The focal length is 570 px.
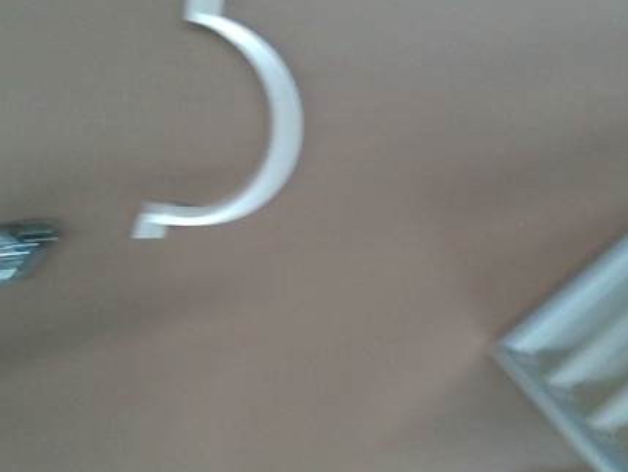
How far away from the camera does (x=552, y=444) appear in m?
0.644

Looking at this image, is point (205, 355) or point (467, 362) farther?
point (467, 362)

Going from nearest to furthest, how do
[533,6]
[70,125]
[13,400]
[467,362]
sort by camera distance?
[70,125], [533,6], [13,400], [467,362]

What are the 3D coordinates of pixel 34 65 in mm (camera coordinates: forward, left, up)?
(428, 203, 123)

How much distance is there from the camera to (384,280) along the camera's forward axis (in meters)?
0.534

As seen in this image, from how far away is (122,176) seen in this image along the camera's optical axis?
0.463m

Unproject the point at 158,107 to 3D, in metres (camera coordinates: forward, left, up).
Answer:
(0.451, 0.120, 0.098)

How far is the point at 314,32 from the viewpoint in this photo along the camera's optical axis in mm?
454

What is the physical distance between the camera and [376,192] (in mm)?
505

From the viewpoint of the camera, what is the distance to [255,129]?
46.9 centimetres

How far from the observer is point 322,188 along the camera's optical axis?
0.495 metres

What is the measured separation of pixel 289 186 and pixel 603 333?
31.0 cm

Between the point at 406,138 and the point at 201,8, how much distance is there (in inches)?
7.56

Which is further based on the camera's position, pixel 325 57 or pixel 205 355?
pixel 205 355

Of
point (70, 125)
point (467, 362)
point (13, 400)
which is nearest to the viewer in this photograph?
point (70, 125)

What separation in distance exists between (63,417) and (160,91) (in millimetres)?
310

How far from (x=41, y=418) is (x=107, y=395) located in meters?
0.064

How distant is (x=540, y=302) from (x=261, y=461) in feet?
1.096

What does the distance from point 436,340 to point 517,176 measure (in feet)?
0.584

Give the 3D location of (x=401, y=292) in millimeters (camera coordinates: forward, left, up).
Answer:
(542, -85, -55)

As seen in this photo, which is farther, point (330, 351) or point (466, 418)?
point (466, 418)

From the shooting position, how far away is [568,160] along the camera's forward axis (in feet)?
1.729

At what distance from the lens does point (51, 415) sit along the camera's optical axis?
51.9cm
